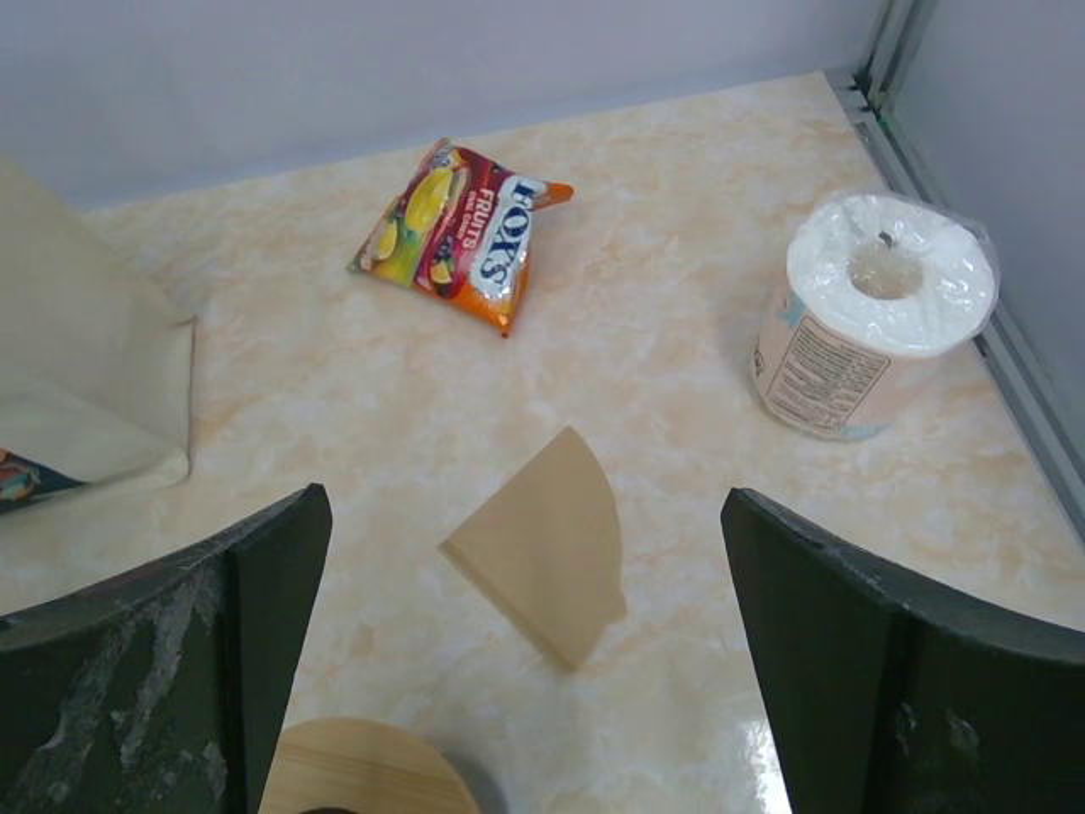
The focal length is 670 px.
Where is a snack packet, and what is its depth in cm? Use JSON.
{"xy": [450, 238], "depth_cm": 48.7}
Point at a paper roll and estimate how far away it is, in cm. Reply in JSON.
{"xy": [890, 284], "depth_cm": 35.6}
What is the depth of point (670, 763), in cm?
35.6
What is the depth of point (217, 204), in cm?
59.5
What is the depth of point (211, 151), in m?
0.59
